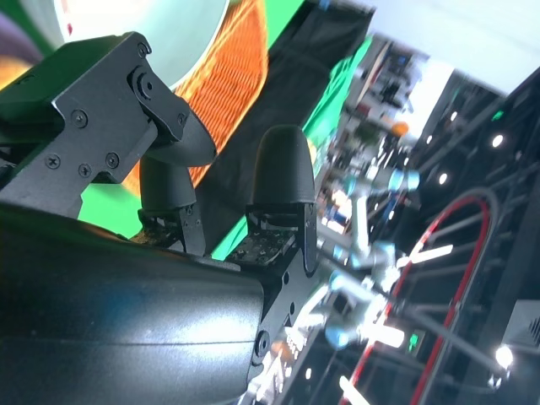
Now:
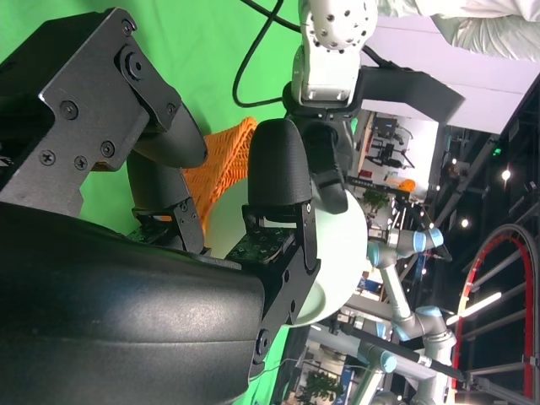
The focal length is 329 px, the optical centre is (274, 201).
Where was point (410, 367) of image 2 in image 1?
[353, 289]
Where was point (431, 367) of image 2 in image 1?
[371, 290]
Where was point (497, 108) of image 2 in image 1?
[516, 66]
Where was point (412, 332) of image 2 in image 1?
[364, 262]
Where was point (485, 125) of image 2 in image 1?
[497, 82]
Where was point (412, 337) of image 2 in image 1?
[362, 267]
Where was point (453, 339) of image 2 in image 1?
[398, 276]
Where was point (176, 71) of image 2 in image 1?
out of view
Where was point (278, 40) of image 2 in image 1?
out of view
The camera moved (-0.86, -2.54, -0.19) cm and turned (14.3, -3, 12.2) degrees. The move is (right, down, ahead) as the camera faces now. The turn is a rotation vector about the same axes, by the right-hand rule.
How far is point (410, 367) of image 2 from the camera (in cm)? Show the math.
Match in image 1: (353, 289)
Lens distortion: small
Corrected for the turn = (353, 289) rotated by (-14.3, 3, -12.2) degrees = (409, 363)
Shift in y = 363 - 367 = -4 px, too small to triangulate
Estimated depth: about 151.3 cm
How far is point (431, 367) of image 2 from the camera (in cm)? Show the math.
Match in image 1: (371, 290)
Lens distortion: small
Corrected for the turn = (371, 290) rotated by (-14.3, 3, -12.2) degrees = (429, 360)
Shift in y = 360 - 367 = -7 px, too small to triangulate
Estimated depth: about 84.2 cm
